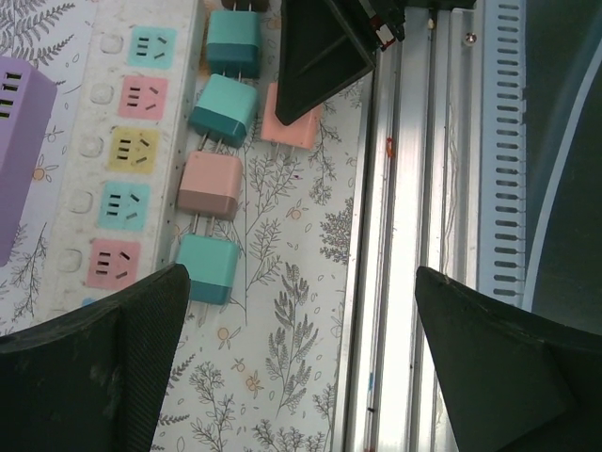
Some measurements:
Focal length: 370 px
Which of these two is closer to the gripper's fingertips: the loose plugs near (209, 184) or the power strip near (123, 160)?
loose plugs
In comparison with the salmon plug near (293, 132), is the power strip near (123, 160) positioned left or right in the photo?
left
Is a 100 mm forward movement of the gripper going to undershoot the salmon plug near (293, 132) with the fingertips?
Yes.
